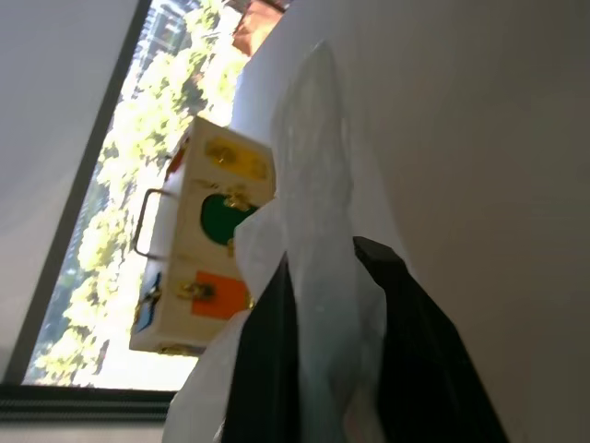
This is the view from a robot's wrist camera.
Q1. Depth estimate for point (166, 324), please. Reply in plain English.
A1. Point (166, 324) has a depth from the camera of 0.373m.

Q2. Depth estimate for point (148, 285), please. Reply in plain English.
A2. Point (148, 285) has a depth from the camera of 0.423m.

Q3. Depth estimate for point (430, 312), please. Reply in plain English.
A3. Point (430, 312) has a depth from the camera of 0.065m.

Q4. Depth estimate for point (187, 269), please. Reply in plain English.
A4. Point (187, 269) has a depth from the camera of 0.407m.

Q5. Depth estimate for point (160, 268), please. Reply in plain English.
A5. Point (160, 268) has a depth from the camera of 0.406m.

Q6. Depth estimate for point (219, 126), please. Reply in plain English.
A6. Point (219, 126) has a depth from the camera of 0.519m.

